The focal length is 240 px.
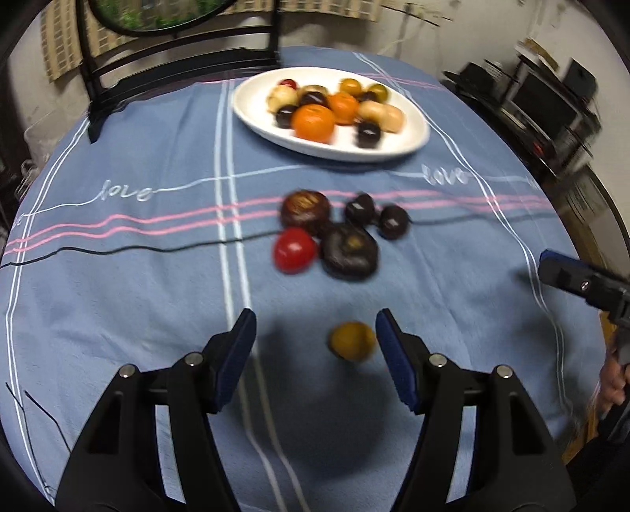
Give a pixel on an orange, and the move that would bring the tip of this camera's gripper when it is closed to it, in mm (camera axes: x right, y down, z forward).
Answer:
(314, 122), offset (0, -161, 86)

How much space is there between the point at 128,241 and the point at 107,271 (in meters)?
0.033

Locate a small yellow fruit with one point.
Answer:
(352, 340)

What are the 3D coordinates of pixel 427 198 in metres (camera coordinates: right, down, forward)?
(0.117, -0.053, 0.228)

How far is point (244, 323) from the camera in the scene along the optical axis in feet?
0.336

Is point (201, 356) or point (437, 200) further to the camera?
point (437, 200)

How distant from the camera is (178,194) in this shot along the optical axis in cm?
19.9

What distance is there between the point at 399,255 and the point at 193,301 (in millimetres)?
167

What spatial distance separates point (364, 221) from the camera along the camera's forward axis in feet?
0.638

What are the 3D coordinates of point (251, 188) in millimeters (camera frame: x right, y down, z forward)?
(-58, -57, 212)

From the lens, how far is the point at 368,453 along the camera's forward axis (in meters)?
0.111

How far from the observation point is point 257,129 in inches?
8.61

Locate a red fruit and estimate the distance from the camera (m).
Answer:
(295,249), 0.162 m

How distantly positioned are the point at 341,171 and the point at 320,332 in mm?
160

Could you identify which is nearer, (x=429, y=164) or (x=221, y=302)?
(x=221, y=302)

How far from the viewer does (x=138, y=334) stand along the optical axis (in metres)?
0.130

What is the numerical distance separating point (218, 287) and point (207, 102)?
0.291m

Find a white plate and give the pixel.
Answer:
(410, 146)

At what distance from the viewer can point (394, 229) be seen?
0.192 m

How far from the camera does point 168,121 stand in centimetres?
25.1

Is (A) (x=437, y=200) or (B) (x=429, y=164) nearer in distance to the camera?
(A) (x=437, y=200)
